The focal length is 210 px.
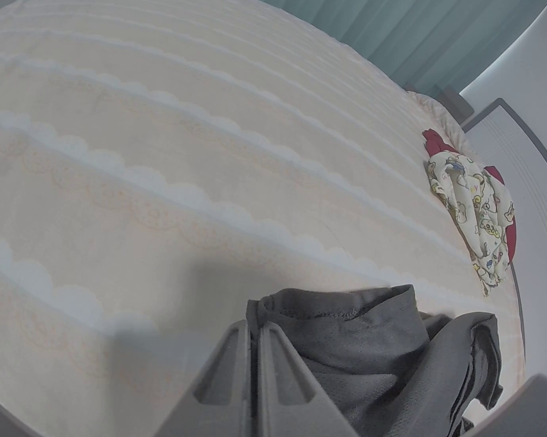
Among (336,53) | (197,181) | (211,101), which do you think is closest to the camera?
(197,181)

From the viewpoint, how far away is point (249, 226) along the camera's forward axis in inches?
4.94

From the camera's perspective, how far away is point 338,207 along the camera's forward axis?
0.172 m

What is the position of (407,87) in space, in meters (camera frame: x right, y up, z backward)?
(1.003, 0.948, -1.211)

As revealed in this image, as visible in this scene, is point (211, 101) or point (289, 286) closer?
point (289, 286)

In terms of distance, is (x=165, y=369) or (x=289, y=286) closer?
(x=165, y=369)

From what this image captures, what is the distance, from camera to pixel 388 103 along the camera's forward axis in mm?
480

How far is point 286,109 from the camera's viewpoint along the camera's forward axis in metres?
0.207

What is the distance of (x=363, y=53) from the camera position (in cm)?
103.1

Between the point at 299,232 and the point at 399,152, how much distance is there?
0.296 meters

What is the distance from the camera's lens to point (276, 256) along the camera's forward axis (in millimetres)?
125

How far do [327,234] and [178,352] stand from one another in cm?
12.3

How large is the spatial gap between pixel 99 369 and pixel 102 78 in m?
0.213

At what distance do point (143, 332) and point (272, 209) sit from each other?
0.342ft

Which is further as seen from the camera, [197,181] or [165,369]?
[197,181]

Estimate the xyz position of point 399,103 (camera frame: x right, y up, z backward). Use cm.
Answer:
(43.9, 39.1, -59.1)

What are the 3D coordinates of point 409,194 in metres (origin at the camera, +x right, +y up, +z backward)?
(0.188, 0.033, -0.258)

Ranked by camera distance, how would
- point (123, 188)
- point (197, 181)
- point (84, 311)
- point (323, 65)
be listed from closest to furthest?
point (84, 311) → point (123, 188) → point (197, 181) → point (323, 65)

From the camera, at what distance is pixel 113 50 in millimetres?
140

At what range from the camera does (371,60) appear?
1.063 m

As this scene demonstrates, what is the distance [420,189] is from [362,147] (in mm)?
138

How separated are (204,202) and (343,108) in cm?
27.6

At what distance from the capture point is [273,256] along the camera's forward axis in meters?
0.124
